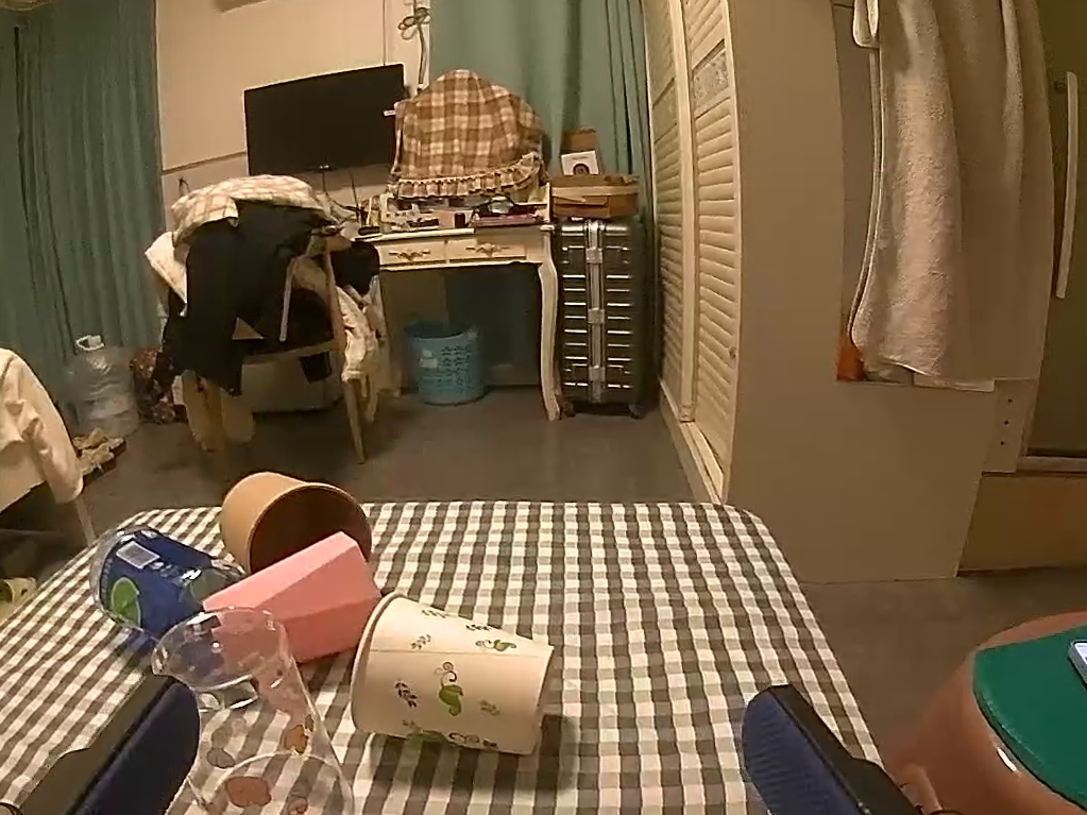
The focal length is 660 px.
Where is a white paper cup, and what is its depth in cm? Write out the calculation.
Pixel: (435, 675)
Endpoints: (356, 658), (546, 692)
Apparent span = sqrt((546 - 356)^2 + (692 - 658)^2) = 193 px
Actual span ≈ 8.2 cm
Depth = focal length * actual span / apparent span = 660 * 8.2 / 193 = 28.0 cm
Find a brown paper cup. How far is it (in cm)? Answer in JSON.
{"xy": [270, 516], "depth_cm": 39.2}
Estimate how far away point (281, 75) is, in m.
2.392
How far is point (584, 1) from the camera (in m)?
2.067
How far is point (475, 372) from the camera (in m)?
2.595
